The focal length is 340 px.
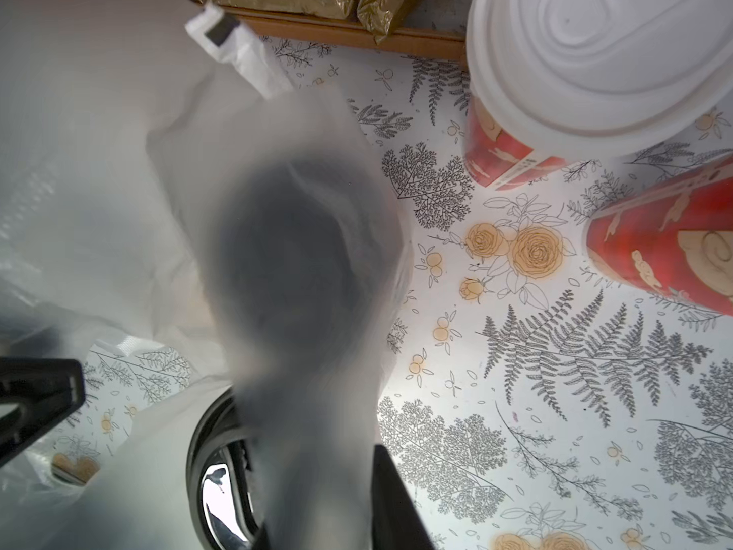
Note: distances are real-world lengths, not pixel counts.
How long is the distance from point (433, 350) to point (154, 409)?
297 millimetres

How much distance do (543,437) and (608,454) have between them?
0.157 feet

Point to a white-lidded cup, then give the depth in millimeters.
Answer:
(617, 47), 114 millimeters

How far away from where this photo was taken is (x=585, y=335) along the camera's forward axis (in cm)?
28.9

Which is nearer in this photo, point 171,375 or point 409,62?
point 409,62

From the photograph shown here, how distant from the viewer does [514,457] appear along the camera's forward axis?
302mm

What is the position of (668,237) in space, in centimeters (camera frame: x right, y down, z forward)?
(14.3, -1.7, 17.6)

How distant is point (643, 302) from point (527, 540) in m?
0.208

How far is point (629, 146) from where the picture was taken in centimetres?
12.6

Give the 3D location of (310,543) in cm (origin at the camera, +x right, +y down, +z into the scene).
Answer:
(-1.2, 5.1, 6.8)

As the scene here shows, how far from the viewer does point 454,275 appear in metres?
0.301

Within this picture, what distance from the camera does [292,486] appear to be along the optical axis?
0.076 meters

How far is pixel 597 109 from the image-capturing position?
4.64 inches

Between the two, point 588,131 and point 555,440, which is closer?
point 588,131

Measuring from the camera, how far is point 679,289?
0.597 feet

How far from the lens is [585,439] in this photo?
0.962 feet

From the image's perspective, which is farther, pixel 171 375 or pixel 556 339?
pixel 171 375

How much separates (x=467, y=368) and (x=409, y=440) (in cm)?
8.2
